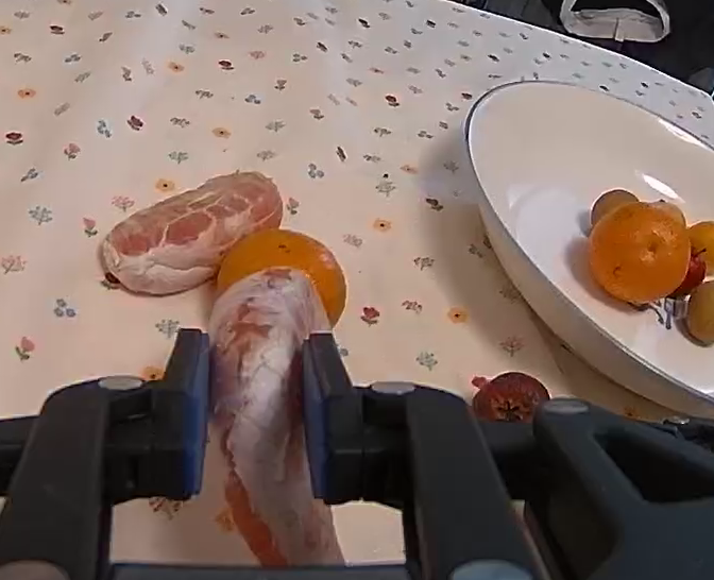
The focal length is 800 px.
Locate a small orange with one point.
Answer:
(299, 260)

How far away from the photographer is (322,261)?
0.241 m

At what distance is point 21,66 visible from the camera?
30.4 centimetres

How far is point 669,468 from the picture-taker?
0.283ft

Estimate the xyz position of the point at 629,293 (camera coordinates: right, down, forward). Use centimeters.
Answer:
(11.1, 0.4, 31.1)

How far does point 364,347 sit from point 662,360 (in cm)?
13.1

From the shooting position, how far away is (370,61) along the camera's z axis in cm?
41.5

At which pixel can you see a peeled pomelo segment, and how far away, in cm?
(261, 390), 13.8 cm

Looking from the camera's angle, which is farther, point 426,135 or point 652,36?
point 652,36

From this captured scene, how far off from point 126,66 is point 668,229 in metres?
0.237

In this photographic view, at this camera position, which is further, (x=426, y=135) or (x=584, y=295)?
(x=426, y=135)

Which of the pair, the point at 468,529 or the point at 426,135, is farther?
the point at 426,135

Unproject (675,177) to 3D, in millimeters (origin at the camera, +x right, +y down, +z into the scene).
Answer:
(168, -53, 390)

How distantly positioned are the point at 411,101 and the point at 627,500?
337 millimetres

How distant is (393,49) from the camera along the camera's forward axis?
1.426 feet

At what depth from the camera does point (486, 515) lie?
78 mm

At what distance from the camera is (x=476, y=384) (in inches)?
10.63

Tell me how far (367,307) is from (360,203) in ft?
0.187

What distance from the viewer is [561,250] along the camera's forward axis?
33.4 cm
